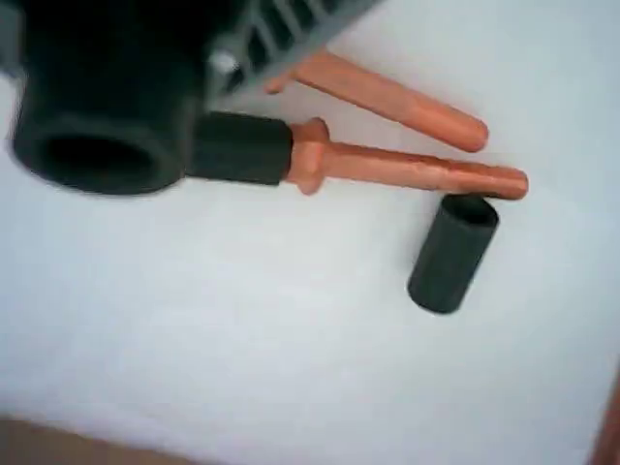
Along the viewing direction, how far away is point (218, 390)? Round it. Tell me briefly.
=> About 9 inches from the camera.
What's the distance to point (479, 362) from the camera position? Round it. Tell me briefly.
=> Approximately 9 inches.
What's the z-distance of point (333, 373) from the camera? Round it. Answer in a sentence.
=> Point (333, 373) sits about 9 inches away.
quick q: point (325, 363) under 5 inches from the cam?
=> no
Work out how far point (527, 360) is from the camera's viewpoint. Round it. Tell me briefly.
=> Approximately 9 inches.
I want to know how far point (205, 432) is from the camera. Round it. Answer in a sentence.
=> It's about 9 inches away.
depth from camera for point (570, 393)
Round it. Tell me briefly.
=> Estimated at 8 inches.
